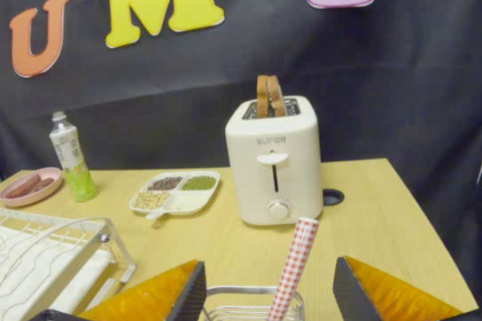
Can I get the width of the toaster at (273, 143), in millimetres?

Approx. 114 mm

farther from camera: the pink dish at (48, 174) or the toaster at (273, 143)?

The pink dish

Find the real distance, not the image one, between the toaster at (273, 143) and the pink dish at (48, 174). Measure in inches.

Approx. 29.5 in

